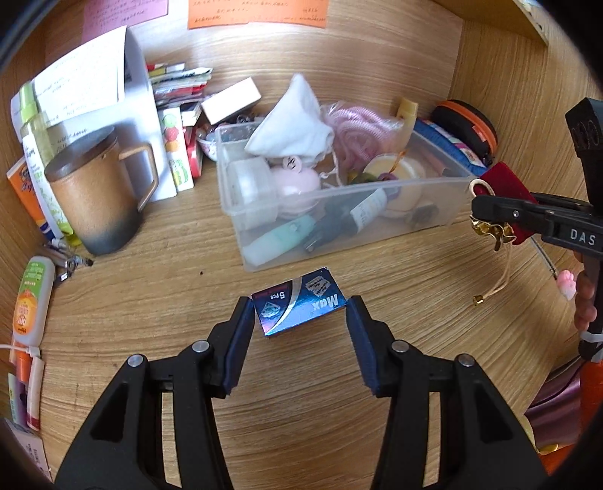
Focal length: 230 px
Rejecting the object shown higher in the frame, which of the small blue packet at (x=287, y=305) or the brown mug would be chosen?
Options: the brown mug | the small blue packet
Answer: the small blue packet
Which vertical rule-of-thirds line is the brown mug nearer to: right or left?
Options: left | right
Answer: left
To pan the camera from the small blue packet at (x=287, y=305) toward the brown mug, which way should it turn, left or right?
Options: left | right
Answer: left
